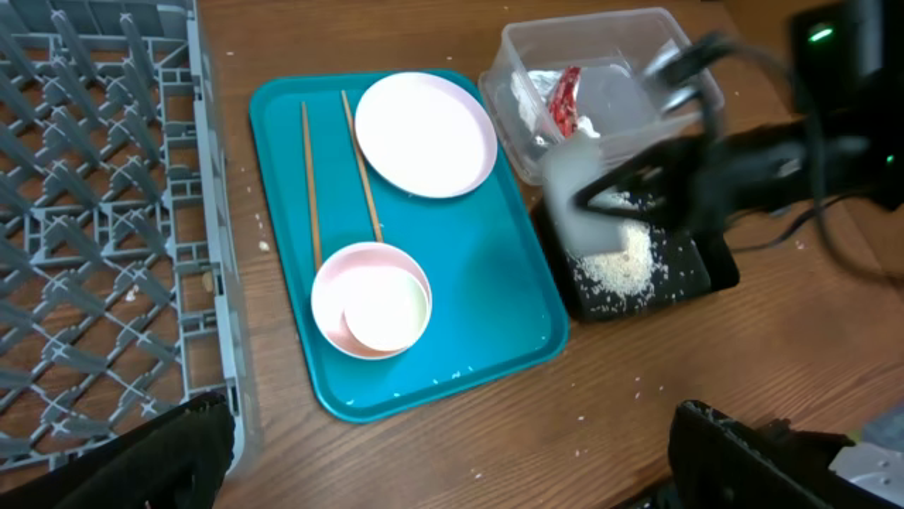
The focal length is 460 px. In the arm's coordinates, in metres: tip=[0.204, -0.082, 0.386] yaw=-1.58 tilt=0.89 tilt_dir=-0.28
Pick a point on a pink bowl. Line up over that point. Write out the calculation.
Pink bowl: pixel (365, 255)
Where the gripper would land: (322, 437)
Error right in the picture: about 0.021 m
Error up in the picture: about 0.174 m
Picture right, in the arm's axes = (cos(yaw), sin(yaw)) = (cos(-1.58), sin(-1.58)) = (-0.009, -1.000)
Picture up, in the arm's axes = (-sin(yaw), cos(yaw)) = (1.000, -0.009)
Move = error right * picture right + error up * picture up = 0.021 * (-0.009, -1.000) + 0.174 * (1.000, -0.009) = (0.174, -0.023) m
New position = tip + move = (0.204, -0.082) + (0.174, -0.023) = (0.378, -0.105) m
Distance to move = sqrt(0.174^2 + (-0.023)^2) = 0.176 m
Lined up to begin with (within 0.02 m)? 0.176 >= 0.02, so no
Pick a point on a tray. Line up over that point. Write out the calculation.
Tray: pixel (497, 331)
Where the gripper would land: (322, 437)
Error right in the picture: about 0.186 m
Error up in the picture: about 0.118 m
Picture right, in the arm's axes = (cos(yaw), sin(yaw)) = (cos(-1.58), sin(-1.58)) = (-0.009, -1.000)
Picture up, in the arm's axes = (-sin(yaw), cos(yaw)) = (1.000, -0.009)
Move = error right * picture right + error up * picture up = 0.186 * (-0.009, -1.000) + 0.118 * (1.000, -0.009) = (0.116, -0.187) m
New position = tip + move = (0.204, -0.082) + (0.116, -0.187) = (0.320, -0.269) m
Distance to move = sqrt(0.116^2 + (-0.187)^2) = 0.220 m
Lined up to begin with (within 0.02 m)? 0.220 >= 0.02, so no
